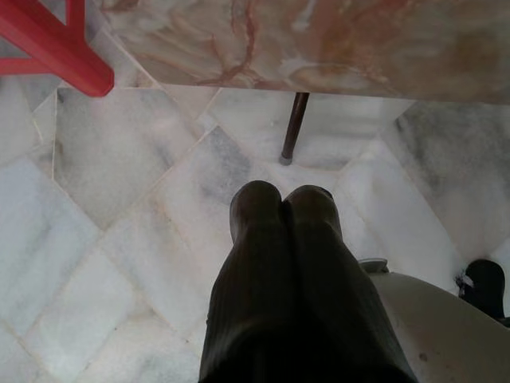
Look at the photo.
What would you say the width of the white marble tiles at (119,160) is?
29.7 cm
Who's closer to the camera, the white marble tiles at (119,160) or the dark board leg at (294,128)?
the dark board leg
